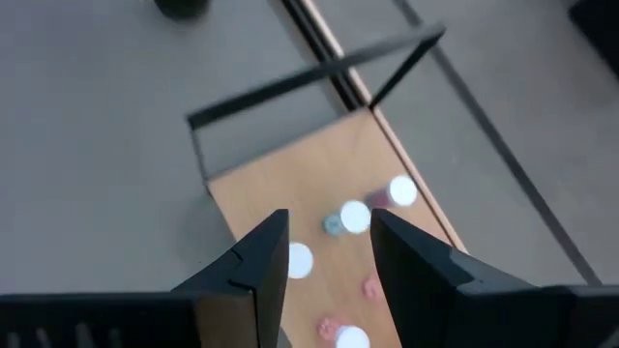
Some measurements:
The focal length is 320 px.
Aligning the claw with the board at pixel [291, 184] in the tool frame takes 0.03 metres to the left and 0.07 metres down.
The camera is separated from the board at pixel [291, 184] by 0.32 metres.
